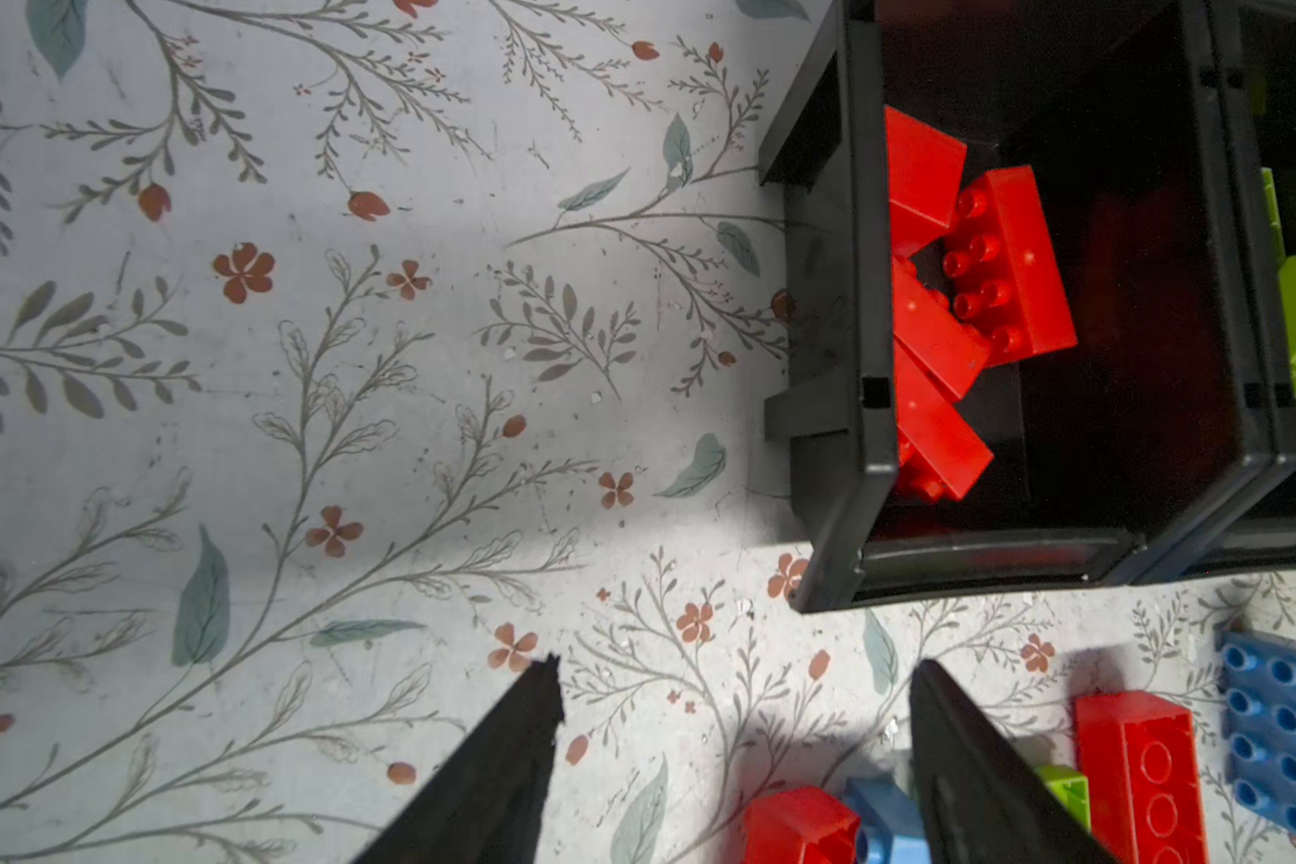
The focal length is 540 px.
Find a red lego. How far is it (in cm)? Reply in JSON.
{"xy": [1135, 733], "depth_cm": 19.1}
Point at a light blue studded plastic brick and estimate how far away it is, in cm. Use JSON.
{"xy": [1294, 723], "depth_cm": 20.1}
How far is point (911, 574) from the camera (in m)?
0.161
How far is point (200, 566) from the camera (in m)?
0.151
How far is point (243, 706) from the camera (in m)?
0.149
